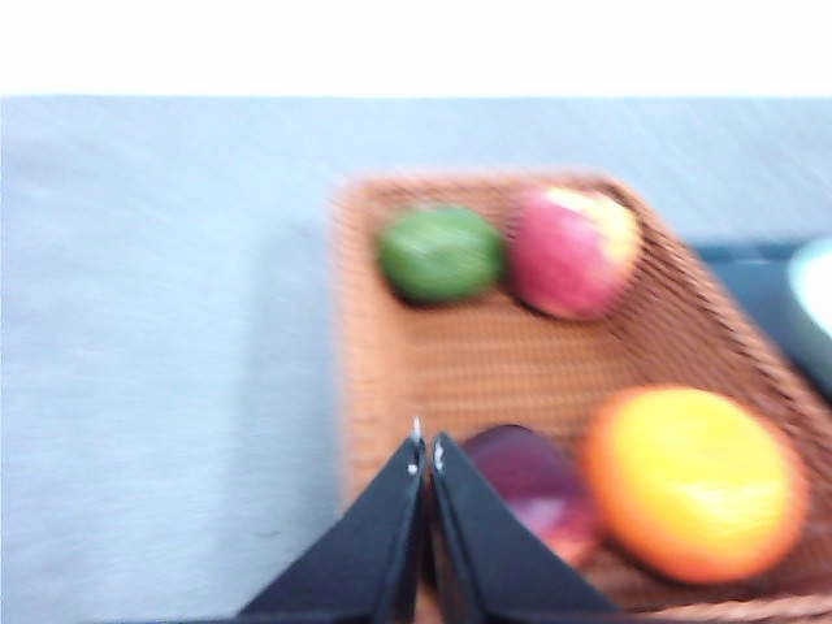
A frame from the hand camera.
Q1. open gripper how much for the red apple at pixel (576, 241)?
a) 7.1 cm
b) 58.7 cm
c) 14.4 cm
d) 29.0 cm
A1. a

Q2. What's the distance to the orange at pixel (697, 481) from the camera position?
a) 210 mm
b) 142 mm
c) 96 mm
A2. a

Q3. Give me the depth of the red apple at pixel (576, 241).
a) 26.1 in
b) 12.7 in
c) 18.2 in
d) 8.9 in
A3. b

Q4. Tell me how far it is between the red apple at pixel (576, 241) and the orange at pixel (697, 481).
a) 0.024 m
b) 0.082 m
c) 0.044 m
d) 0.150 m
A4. d

